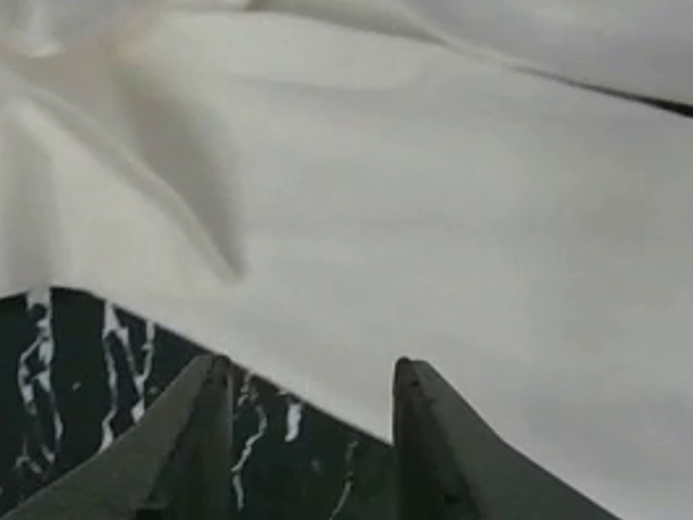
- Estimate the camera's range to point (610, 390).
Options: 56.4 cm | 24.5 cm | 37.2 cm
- 24.5 cm
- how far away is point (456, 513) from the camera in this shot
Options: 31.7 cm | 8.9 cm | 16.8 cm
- 8.9 cm
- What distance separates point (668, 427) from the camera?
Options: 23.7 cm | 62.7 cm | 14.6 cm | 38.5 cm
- 23.7 cm
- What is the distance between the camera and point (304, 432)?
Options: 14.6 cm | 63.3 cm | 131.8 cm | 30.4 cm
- 30.4 cm
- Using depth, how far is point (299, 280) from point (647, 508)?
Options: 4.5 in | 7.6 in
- 4.5 in
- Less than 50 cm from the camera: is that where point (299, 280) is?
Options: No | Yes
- Yes
